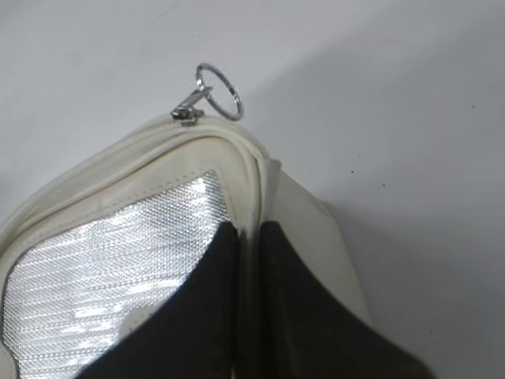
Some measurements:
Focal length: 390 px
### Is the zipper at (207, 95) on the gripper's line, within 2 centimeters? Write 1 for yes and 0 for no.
0

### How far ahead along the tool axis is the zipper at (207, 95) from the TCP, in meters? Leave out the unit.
0.202

